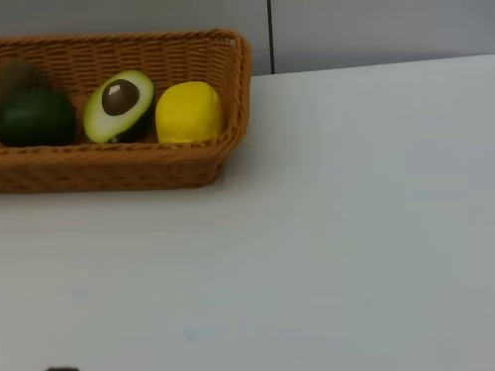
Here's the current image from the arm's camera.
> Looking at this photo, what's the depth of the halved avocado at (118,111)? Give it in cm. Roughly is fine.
54
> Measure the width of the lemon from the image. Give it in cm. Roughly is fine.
6
